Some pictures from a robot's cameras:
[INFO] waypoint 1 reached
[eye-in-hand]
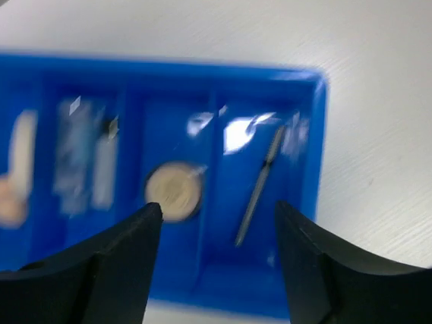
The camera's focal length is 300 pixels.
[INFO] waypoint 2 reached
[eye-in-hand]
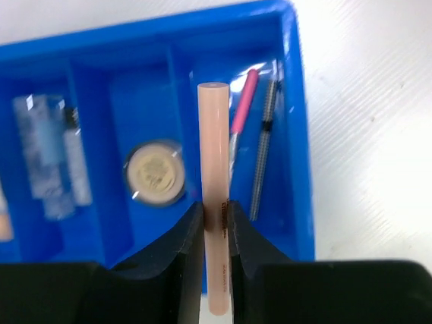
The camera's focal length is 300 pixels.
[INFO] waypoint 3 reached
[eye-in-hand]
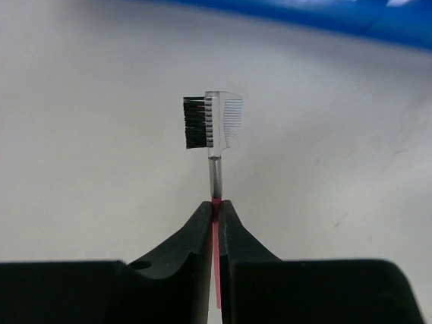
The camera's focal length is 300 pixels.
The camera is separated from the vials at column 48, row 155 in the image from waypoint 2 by 27.1 cm.
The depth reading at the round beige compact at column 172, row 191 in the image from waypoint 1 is 29.3 cm.
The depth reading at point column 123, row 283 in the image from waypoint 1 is 9.5 cm.
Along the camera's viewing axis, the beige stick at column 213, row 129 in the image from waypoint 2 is 13.0 cm out.
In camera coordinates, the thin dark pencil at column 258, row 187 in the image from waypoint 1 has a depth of 30.4 cm.
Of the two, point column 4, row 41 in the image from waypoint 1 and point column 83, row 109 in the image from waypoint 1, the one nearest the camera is point column 83, row 109 in the image from waypoint 1.
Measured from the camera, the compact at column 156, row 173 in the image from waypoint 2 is 26.7 cm away.
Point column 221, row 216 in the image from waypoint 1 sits 31.2 cm from the camera.
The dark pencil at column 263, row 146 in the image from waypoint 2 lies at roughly 27.0 cm from the camera.
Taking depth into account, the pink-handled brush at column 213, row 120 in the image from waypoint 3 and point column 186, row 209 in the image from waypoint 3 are 18.7 cm apart.
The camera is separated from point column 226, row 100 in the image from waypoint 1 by 30.7 cm.
